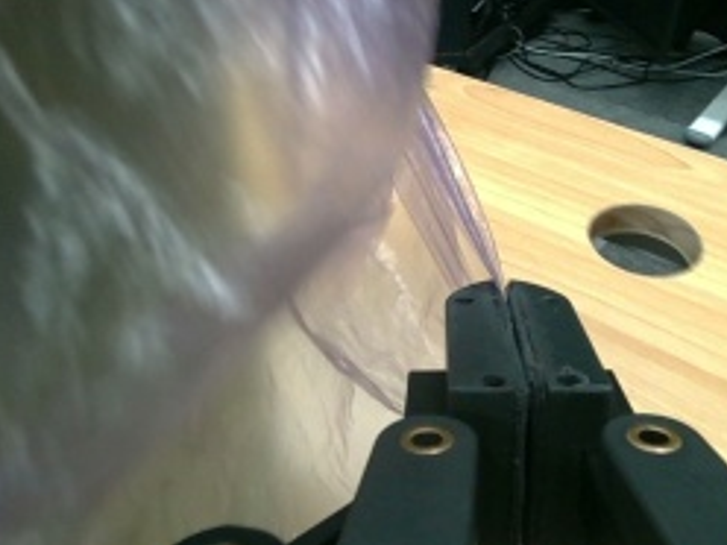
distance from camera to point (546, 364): 8.1 cm
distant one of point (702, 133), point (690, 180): point (702, 133)
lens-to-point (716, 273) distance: 24.9 cm
